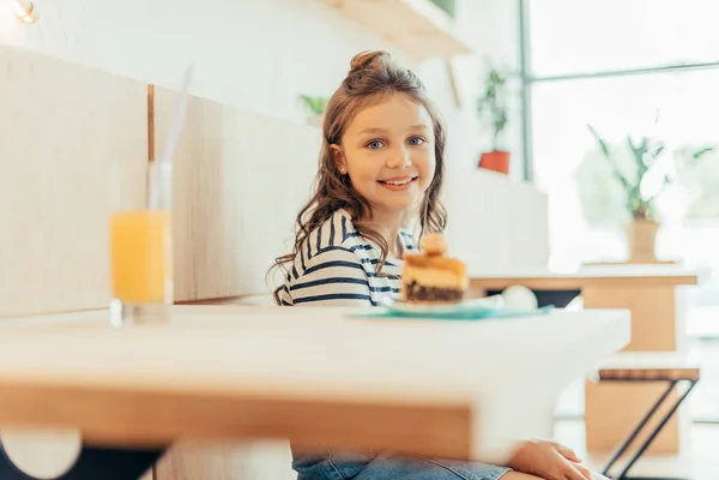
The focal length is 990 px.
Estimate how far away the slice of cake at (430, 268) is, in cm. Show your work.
Opposite edges: (434, 233), (434, 303)
Physical span ≈ 8.4 cm
Apparent span = 303 − 233 = 70 px
Depth = focal length × physical span ÷ apparent span = 990 × 8.4 ÷ 70 = 118.8 cm
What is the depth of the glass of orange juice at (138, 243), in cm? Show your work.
Opposite edges: (150, 161), (149, 322)
Physical span ≈ 17.1 cm
Apparent span = √((150 − 149)² + (322 − 161)²) = 161 px
Depth = focal length × physical span ÷ apparent span = 990 × 17.1 ÷ 161 = 105.1 cm
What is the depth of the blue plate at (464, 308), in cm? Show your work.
Opposite edges: (355, 318), (549, 306)
Physical span ≈ 21.8 cm
Apparent span = √((549 − 355)² + (318 − 306)²) = 194 px
Depth = focal length × physical span ÷ apparent span = 990 × 21.8 ÷ 194 = 111.2 cm
